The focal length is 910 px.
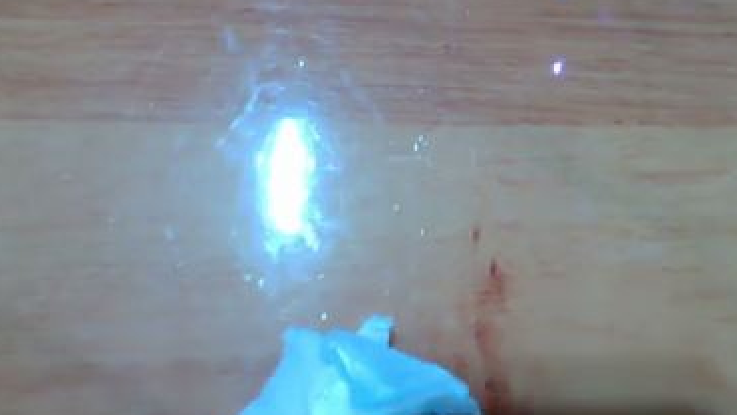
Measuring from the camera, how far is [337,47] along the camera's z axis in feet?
0.891

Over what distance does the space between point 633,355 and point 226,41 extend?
0.491 ft

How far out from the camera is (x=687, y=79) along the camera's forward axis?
275 mm

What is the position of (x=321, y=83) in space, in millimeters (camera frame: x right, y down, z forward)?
(-14, -37, 270)

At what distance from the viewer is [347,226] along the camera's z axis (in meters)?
0.267

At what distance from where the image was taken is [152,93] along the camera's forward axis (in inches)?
10.55

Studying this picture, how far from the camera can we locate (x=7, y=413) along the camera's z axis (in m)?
0.259

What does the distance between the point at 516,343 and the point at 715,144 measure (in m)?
0.081

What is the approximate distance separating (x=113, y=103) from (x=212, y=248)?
0.173ft

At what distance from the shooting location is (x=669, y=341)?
0.269 meters

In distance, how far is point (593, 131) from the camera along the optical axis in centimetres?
27.3

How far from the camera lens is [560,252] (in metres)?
0.270

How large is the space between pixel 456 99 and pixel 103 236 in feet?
0.367

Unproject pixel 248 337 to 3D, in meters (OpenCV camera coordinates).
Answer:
(-0.035, 0.038, 0.264)
